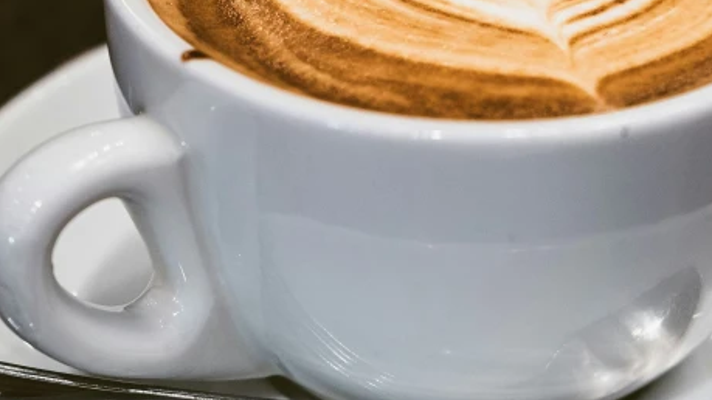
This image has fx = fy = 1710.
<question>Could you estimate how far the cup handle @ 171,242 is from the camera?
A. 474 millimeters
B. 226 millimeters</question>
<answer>B</answer>
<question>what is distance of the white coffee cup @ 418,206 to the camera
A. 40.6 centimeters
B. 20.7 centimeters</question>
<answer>B</answer>
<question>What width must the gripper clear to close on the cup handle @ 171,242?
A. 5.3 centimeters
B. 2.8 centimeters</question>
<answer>B</answer>
